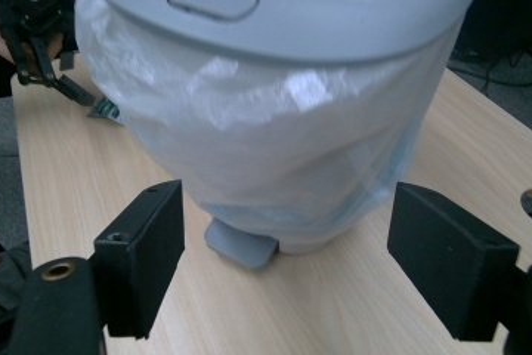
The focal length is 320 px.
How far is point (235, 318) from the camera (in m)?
0.294
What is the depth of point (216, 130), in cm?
13.6
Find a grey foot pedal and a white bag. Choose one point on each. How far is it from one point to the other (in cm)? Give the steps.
Grey foot pedal: at (250, 249), depth ~ 29.9 cm
White bag: at (284, 139), depth ~ 13.6 cm
Difference across the image ~ 8.4 cm
Depth difference = 29.9 - 13.6 = 16.3 cm
Distance = sqrt(difference across the image**2 + depth difference**2) = sqrt(8.4**2 + 16.3**2) = 18.3 cm
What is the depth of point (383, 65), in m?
0.123
